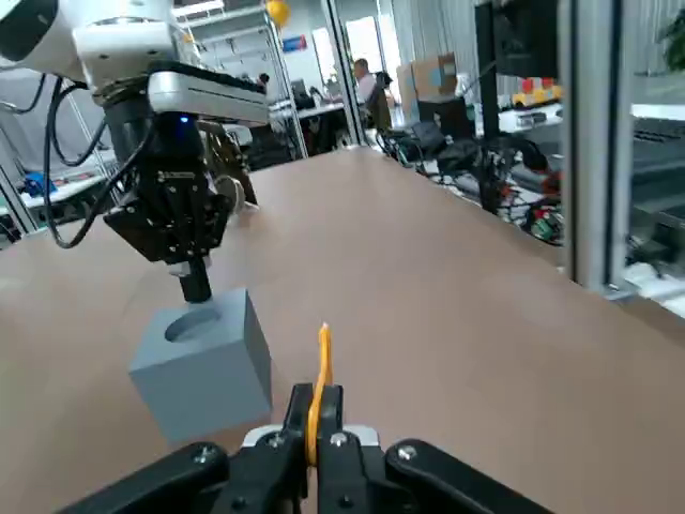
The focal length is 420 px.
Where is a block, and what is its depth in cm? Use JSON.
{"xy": [204, 365], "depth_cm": 31.3}
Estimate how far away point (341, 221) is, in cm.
75.5
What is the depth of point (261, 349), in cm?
37.8
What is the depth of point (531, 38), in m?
0.938
